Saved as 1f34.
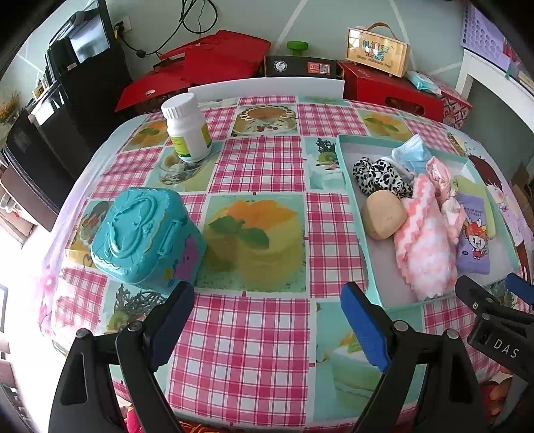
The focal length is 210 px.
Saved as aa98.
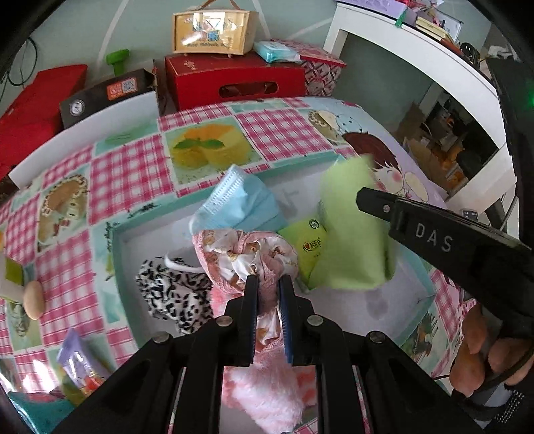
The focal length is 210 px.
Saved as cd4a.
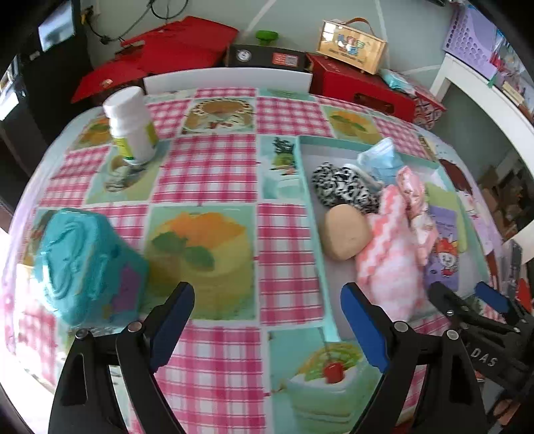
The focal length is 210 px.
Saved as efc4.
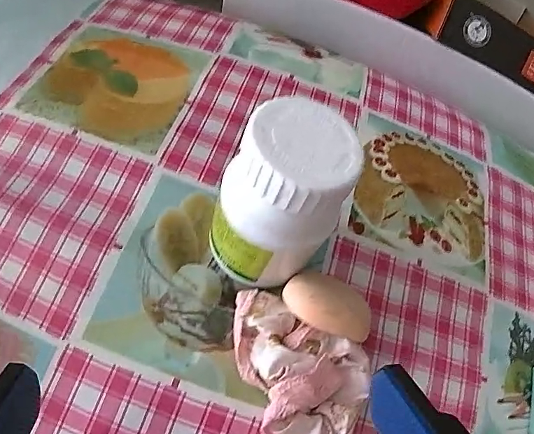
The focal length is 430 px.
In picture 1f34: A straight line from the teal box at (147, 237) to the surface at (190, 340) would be four inches long.
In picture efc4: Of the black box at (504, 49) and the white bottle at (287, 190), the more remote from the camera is the black box.
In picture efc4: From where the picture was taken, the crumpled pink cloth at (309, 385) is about seven inches away.
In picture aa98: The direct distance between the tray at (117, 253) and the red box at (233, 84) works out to sixteen inches.
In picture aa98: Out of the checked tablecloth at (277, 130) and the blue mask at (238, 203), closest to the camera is the blue mask.
